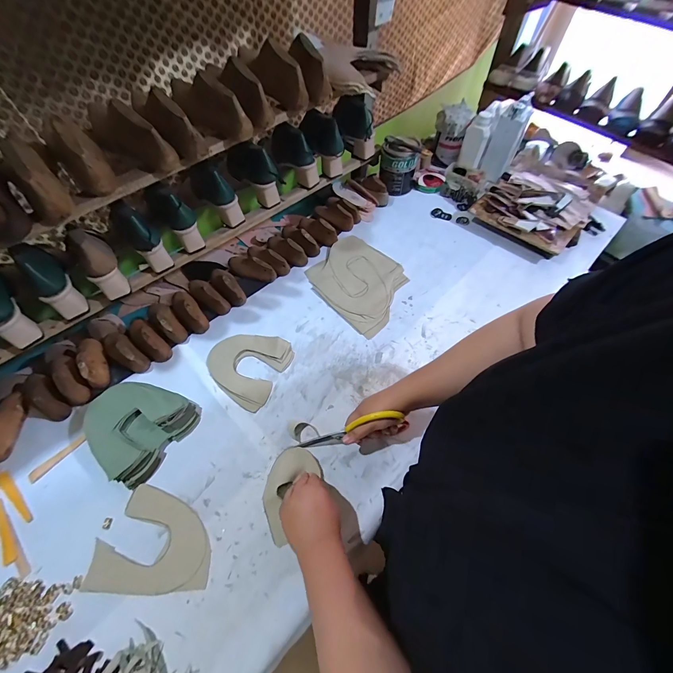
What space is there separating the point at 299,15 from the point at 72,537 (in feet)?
4.399

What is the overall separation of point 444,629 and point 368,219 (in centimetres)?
90.1

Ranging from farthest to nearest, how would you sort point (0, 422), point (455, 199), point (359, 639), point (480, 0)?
point (480, 0) > point (455, 199) > point (0, 422) > point (359, 639)

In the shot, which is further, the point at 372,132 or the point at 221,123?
the point at 372,132

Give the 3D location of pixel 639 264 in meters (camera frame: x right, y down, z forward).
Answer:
(0.266, -0.063, 0.273)

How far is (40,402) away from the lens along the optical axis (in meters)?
0.610

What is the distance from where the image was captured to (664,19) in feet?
2.465

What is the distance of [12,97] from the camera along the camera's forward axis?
0.627 meters

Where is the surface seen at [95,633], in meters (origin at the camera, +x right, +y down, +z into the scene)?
(-0.364, 0.449, 0.470)

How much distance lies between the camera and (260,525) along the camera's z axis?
53.6 cm

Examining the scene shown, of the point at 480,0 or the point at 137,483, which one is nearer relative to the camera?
the point at 137,483

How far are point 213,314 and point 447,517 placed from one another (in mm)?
645

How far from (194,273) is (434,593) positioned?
0.993m

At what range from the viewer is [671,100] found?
35.53 inches

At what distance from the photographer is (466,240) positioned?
2.896ft

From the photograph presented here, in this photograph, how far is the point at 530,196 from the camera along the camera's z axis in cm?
83.8

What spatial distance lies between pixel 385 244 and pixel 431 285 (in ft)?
0.585

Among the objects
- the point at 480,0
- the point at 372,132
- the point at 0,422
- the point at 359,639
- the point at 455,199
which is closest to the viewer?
the point at 359,639

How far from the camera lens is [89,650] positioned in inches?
18.07

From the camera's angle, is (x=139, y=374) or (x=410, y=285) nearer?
(x=139, y=374)

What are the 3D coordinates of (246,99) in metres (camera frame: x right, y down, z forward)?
(-0.175, -0.459, 0.600)

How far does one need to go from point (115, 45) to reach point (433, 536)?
3.799 feet

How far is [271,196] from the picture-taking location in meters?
0.793
